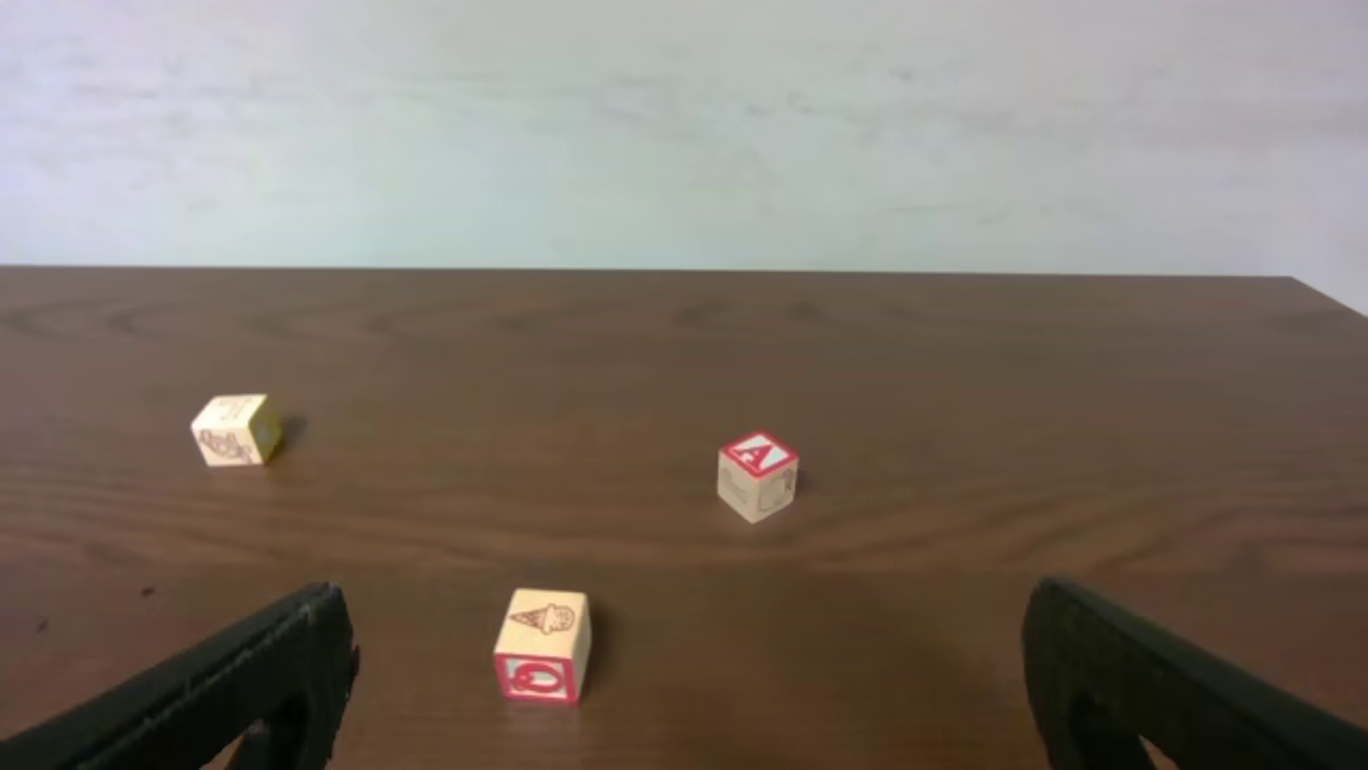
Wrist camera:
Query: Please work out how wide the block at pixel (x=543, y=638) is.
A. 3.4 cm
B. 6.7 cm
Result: A
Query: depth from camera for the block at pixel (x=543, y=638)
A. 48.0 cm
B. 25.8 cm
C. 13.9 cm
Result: B
